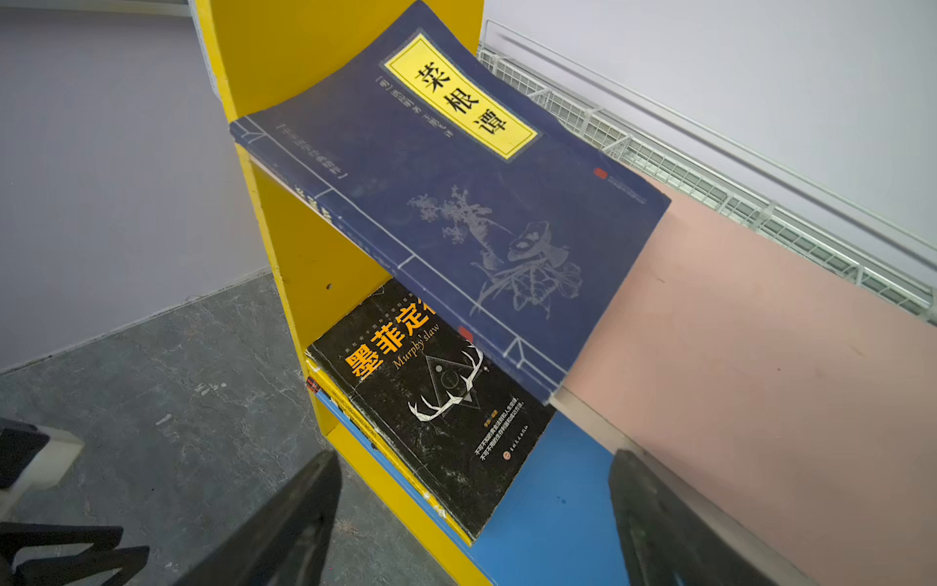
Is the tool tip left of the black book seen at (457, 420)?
Nope
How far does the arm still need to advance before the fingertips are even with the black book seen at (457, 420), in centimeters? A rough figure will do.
~15 centimeters
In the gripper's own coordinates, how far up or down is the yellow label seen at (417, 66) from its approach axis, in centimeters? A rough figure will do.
11 centimeters up
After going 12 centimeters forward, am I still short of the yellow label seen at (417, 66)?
Yep
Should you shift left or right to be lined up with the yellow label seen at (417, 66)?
Left
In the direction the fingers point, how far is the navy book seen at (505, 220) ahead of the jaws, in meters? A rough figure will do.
~0.08 meters
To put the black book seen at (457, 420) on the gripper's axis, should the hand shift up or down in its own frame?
Down
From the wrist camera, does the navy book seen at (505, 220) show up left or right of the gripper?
Right
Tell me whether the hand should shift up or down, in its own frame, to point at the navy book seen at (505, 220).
Up
